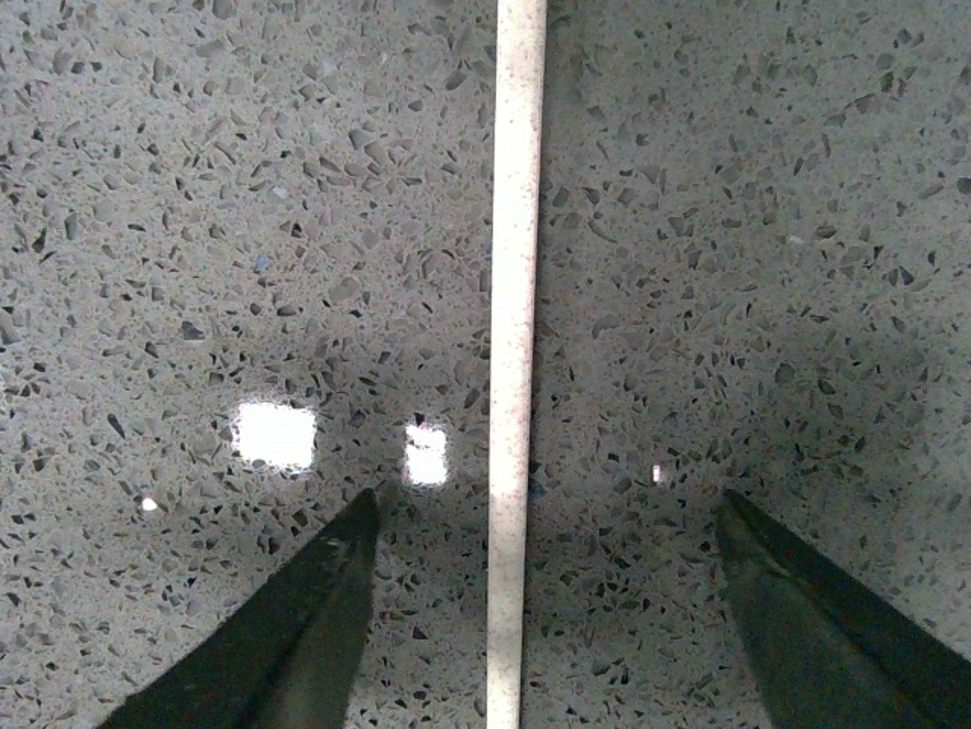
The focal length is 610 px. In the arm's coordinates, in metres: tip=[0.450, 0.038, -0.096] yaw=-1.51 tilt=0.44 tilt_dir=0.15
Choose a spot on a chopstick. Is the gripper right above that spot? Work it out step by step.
Chopstick: pixel (515, 365)
Where the gripper would land: (533, 507)
Error right in the picture ≈ -0.004 m
Error up in the picture ≈ 0.024 m
Picture right, in the arm's axes = (cos(yaw), sin(yaw)) = (cos(-1.51), sin(-1.51)) = (0.061, -0.998)
Picture up, in the arm's axes = (-sin(yaw), cos(yaw)) = (0.998, 0.061)
Move = error right × picture right + error up × picture up = -0.004 × (0.061, -0.998) + 0.024 × (0.998, 0.061) = (0.024, 0.005) m
New position = tip + move = (0.450, 0.038) + (0.024, 0.005) = (0.474, 0.043) m
Length of the move = √(0.024² + 0.005²) = 0.025 m
Lined up (within 0.02 m)? 0.025 ≥ 0.02, so no
